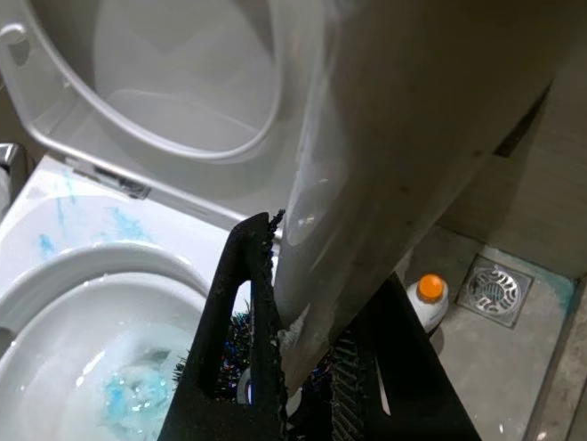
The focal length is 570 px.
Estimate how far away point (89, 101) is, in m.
0.498
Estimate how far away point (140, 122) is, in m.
0.523
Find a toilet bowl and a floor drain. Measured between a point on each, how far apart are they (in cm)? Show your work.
Toilet bowl: pixel (154, 37), depth ≈ 45.5 cm
Floor drain: pixel (497, 287), depth ≈ 98.0 cm
Offset across the image ≈ 55.1 cm
Depth offset = 98.0 - 45.5 = 52.5 cm
Straight-line distance = √(offset across the image² + depth offset²) = √(55.1² + 52.5²) = 76.1 cm
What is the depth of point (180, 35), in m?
0.439
